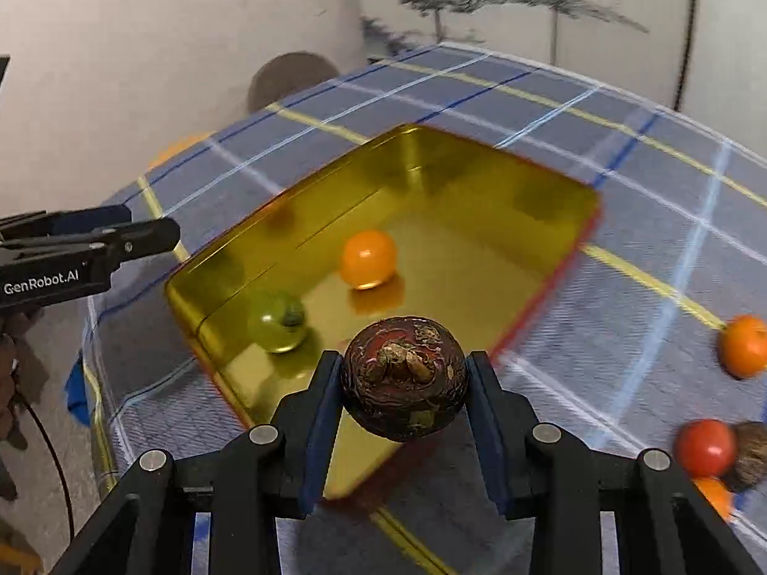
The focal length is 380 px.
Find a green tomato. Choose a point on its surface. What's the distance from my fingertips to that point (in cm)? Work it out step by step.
Where the fingertips would meet: at (405, 369), depth ≈ 12.9 cm
Green tomato: at (276, 317), depth ≈ 19.8 cm
Forward = object depth - fingertip depth = 19.8 - 12.9 = 6.9 cm
Right of the fingertips ≈ -7.0 cm
Down from the fingertips ≈ -0.8 cm
Distance = √(forward² + right² + down²) = √(6.9² + (-7.0)² + (-0.8)²) = 9.9 cm
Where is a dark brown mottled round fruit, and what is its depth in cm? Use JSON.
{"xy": [404, 381], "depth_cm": 10.1}
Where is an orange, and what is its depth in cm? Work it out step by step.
Pixel: (369, 253)
Edge pixels: (366, 288), (370, 230)
Size in pixels = √((370 - 366)² + (288 - 230)²) = 58 px
Actual size ≈ 3.6 cm
Depth = focal length × actual size / size in pixels = 380 × 3.6 / 58 = 23.6 cm
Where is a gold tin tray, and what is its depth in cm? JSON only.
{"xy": [483, 225], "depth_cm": 27.4}
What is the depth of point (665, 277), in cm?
22.1
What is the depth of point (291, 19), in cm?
137.3
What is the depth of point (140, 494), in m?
0.051
